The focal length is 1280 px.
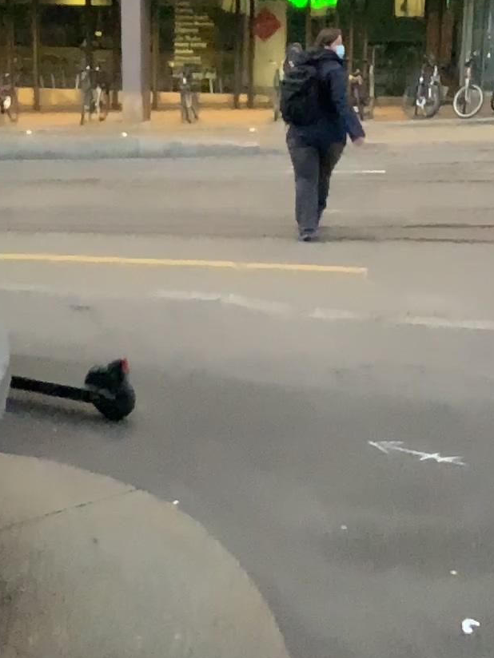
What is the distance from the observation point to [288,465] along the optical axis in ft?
15.0

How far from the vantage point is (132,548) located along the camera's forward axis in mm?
3883

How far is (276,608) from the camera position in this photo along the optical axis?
139 inches

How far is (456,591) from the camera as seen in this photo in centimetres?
364

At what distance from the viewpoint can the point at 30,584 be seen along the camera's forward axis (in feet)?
11.9

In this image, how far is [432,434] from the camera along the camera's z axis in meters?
4.90
